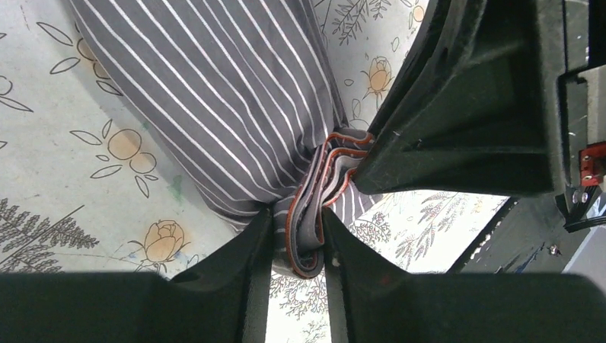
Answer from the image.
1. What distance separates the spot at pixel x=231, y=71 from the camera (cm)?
~13.0 centimetres
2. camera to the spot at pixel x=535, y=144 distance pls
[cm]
~10.4 centimetres
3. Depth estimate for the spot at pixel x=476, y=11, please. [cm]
~7.8 centimetres
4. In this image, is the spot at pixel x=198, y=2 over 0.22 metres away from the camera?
nope
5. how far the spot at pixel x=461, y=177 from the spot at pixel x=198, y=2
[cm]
~12.4 centimetres
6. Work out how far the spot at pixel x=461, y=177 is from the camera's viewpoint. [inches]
~5.3 inches
